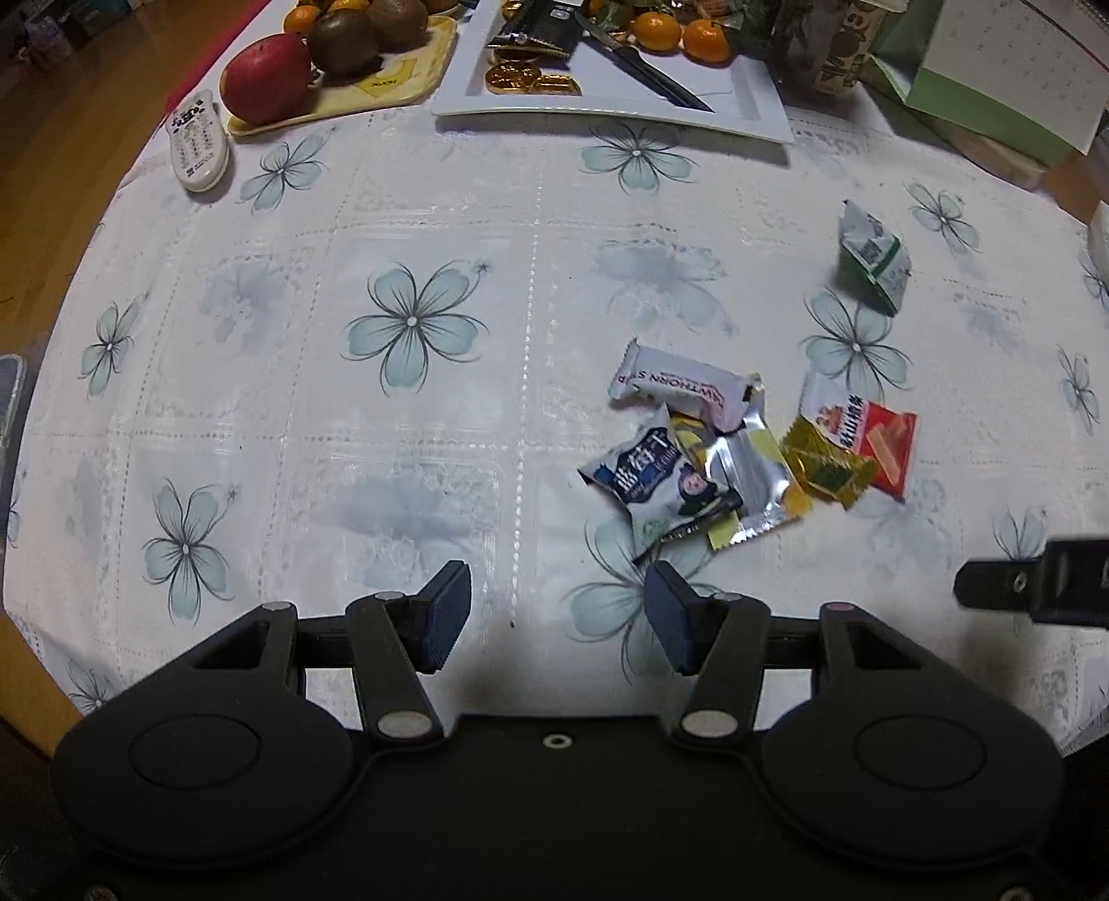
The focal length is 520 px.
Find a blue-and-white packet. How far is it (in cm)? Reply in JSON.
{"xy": [656, 482], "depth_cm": 21.1}
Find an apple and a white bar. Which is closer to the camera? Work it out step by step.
Apple: pixel (267, 77), depth ≈ 26.1 cm
White bar: pixel (683, 392), depth ≈ 22.7 cm
Compare the depths: 22.7 < 26.1
Answer: white bar
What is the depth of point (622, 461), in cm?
22.0
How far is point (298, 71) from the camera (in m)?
0.278
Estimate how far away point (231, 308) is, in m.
0.267
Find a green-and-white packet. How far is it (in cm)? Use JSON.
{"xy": [872, 260], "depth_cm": 24.4}
